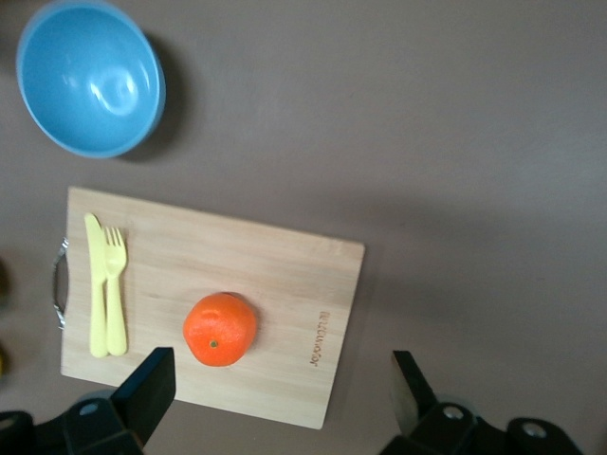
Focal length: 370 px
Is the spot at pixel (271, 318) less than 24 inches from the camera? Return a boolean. True
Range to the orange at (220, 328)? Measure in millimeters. Estimated at 366 millimeters.
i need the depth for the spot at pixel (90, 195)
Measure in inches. Roughly 15.8 inches.
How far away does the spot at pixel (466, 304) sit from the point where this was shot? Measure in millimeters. Depth: 420 millimeters.
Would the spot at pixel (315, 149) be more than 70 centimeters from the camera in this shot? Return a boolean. False
